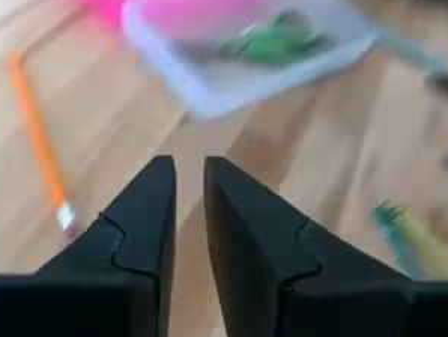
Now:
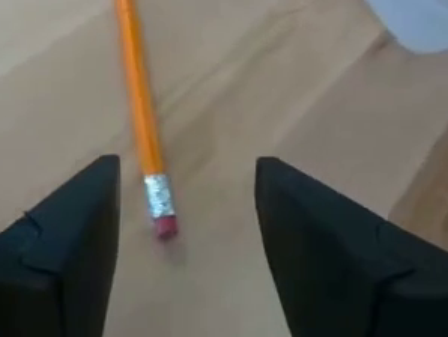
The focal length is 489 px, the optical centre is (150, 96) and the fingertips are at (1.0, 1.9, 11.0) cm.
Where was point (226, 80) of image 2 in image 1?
[98, 152]
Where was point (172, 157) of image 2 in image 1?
[74, 196]
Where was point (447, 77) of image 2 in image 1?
[223, 131]
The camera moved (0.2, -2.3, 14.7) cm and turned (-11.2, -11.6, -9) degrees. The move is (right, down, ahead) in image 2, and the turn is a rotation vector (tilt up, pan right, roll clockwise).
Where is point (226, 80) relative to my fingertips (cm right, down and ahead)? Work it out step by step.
Same point in image 1: (98, 152)
Lens distortion: small
Without the rotation = (98, 152) rotated by (11.2, 11.6, 9) degrees = (197, 55)
Disparity in x = 197 − 226 = -29 px
Pixels from centre = 197 − 150 = 47 px
Depth = (focal length × move right − pixels from centre × move ahead) ÷ disparity = (489 × 0.2 − 47 × 14.7) ÷ (-29) = (97.8 − 690.9) ÷ (-29) = -593.1 ÷ (-29) = 20.5 cm
Right of the camera = (x − centre x) × depth ÷ focal length = (226 − 150) × 20.5 ÷ 489 = 3.2 cm
Down from the camera = (y − centre y) × depth ÷ focal length = (80 − 96) × 20.5 ÷ 489 = -0.7 cm
From the fingertips = (right, down, depth) − fingertips = (3.2, -0.7, 20.5) − (1.0, 1.9, 11.0) = (2.2, -2.6, 9.5) cm
Between the fingers? no
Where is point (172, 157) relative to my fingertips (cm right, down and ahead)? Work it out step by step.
Same point in image 1: (74, 196)
Lens distortion: small
Without the rotation = (74, 196) rotated by (11.2, 11.6, 9) degrees = (167, 94)
Disparity in y = 94 − 157 = -63 px
Pixels from centre = 94 − 96 = -2 px
Depth = (focal length × move down − pixels from centre × move ahead) ÷ disparity = (489 × (-2.3) − (-2) × 14.7) ÷ (-63) = (-1124.7 − (-29.4)) ÷ (-63) = -1095.3 ÷ (-63) = 17.4 cm
Right of the camera = (x − centre x) × depth ÷ focal length = (172 − 150) × 17.4 ÷ 489 = 0.8 cm
Down from the camera = (y − centre y) × depth ÷ focal length = (157 − 96) × 17.4 ÷ 489 = 2.2 cm
From the fingertips = (right, down, depth) − fingertips = (0.8, 2.2, 17.4) − (1.0, 1.9, 11.0) = (-0.2, 0.3, 6.4) cm
Between the fingers? no
